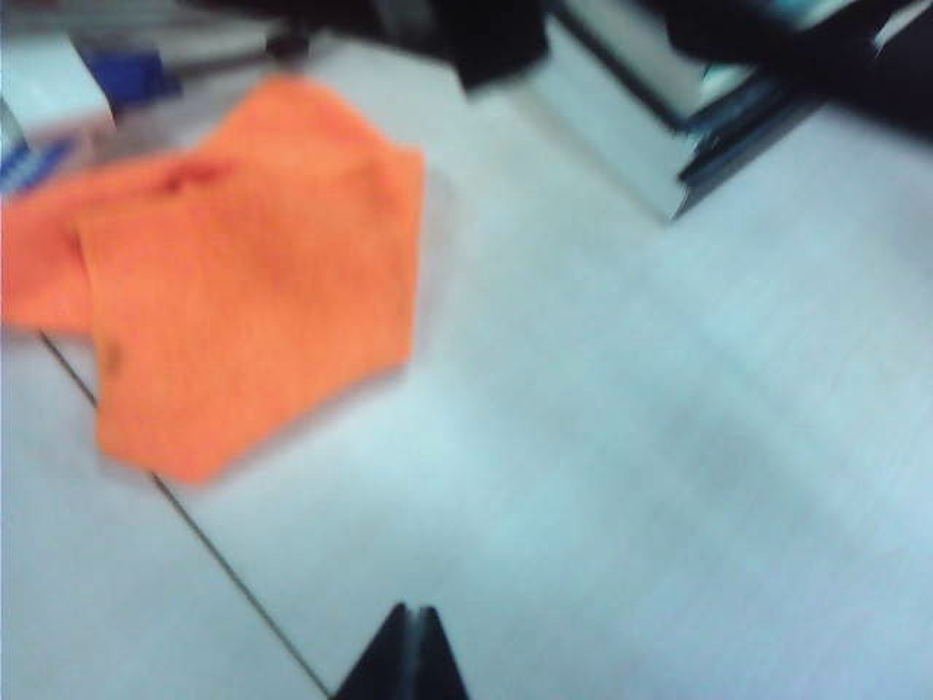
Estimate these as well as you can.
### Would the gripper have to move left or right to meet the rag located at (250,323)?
left

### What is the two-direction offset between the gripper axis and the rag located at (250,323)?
left: 9.5 cm and down: 5.3 cm

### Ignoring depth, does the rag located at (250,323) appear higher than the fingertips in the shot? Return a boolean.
true

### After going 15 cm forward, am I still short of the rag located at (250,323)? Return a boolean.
true

